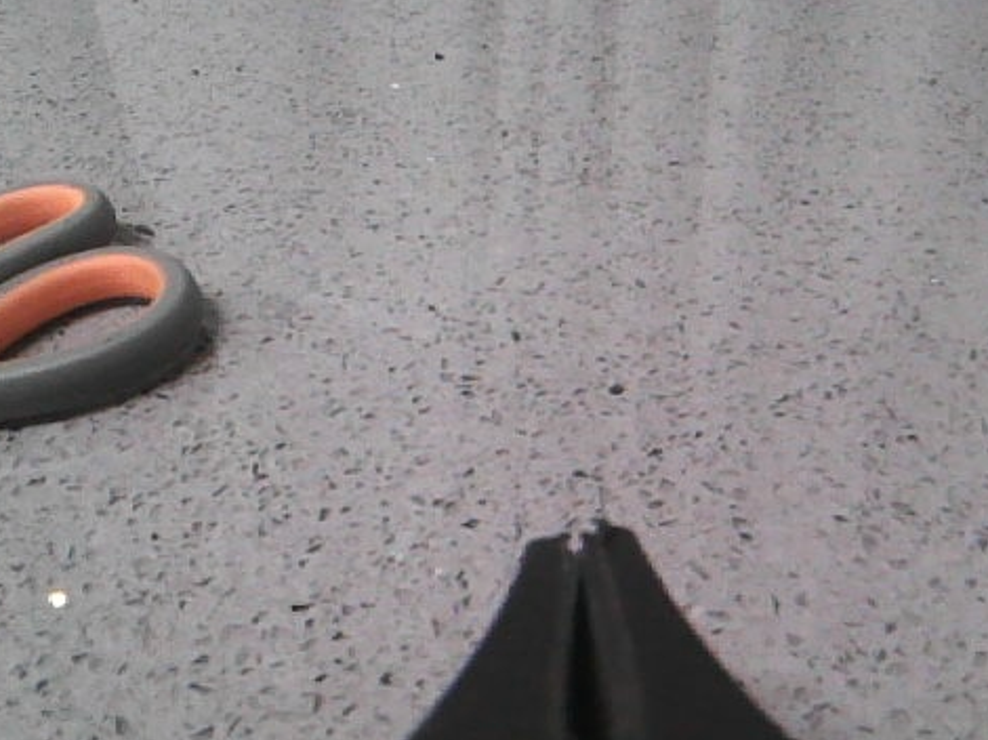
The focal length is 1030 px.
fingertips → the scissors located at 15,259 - 16.9 centimeters
